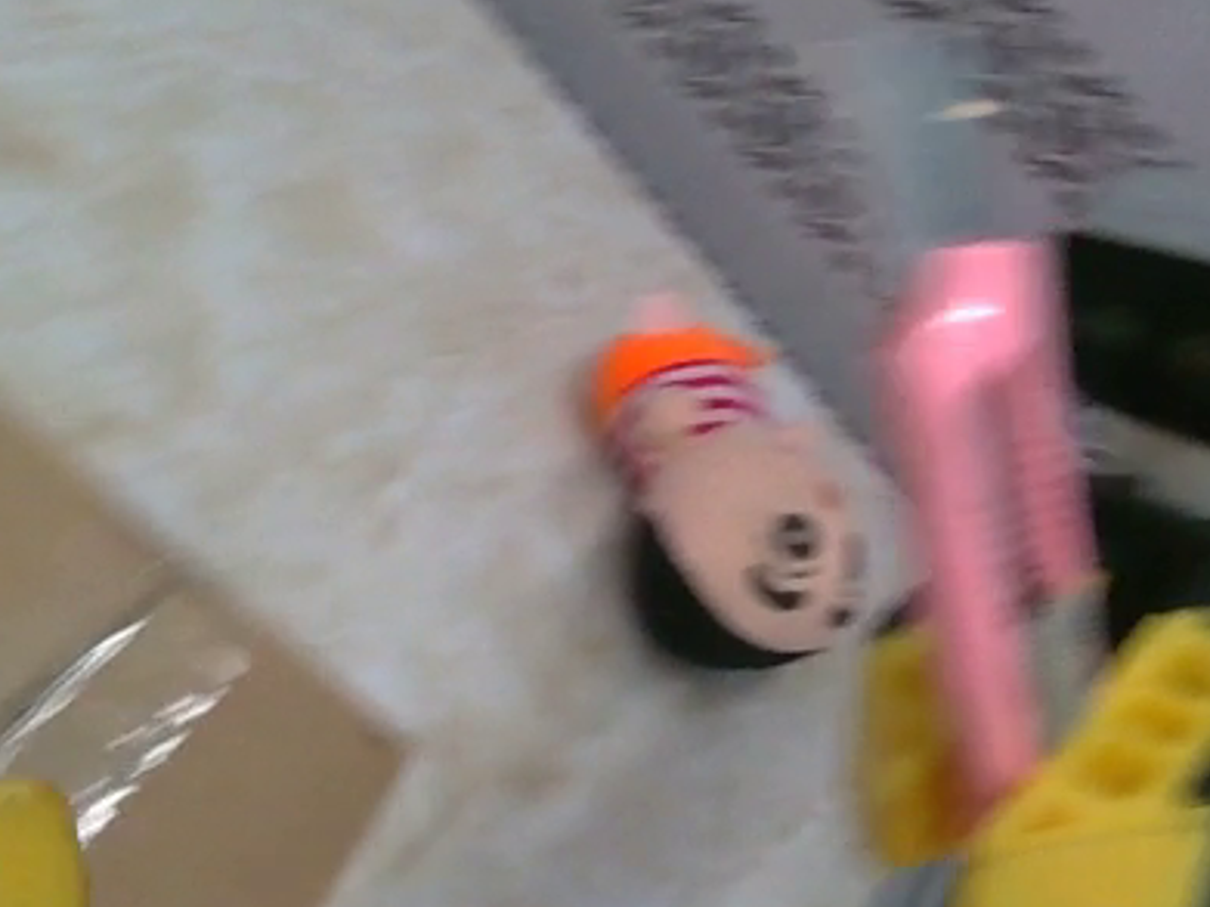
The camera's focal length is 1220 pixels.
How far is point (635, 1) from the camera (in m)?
0.773
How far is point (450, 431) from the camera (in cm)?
55.6
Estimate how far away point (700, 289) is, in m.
0.738
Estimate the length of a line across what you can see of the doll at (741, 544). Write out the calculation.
True span ≈ 17.1 cm
Opposite edges: (692, 319), (768, 667)
Span in pixels = √((768 − 692)² + (667 − 319)²) = 356 px
